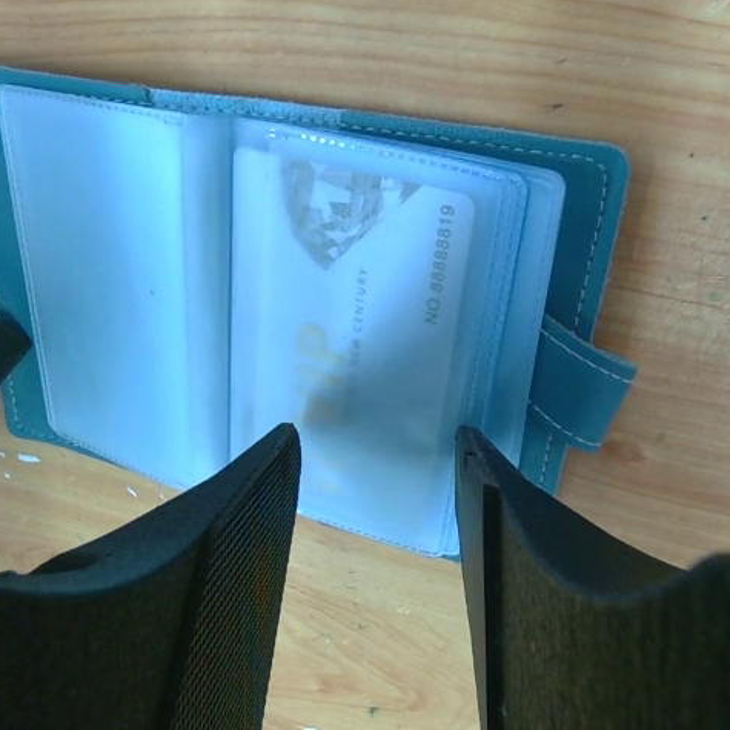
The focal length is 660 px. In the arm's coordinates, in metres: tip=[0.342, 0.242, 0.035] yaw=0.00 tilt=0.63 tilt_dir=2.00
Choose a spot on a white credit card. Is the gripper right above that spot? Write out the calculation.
White credit card: pixel (349, 242)
Spot straight below the gripper: (382, 438)
Offset right in the picture ≈ -0.006 m
Offset up in the picture ≈ 0.046 m
Picture right, in the arm's axes = (cos(yaw), sin(yaw)) = (cos(0.00), sin(0.00)) = (1.000, 0.000)
Picture up, in the arm's axes = (-sin(yaw), cos(yaw)) = (0.000, 1.000)
Move = offset right * picture right + offset up * picture up = -0.006 * (1.000, 0.000) + 0.046 * (0.000, 1.000) = (-0.006, 0.046) m
Target = tip + move = (0.342, 0.242) + (-0.006, 0.046) = (0.336, 0.288) m
Length of the move = sqrt((-0.006)^2 + 0.046^2) = 0.046 m
Lined up (within 0.02 m)? 0.046 >= 0.02, so no
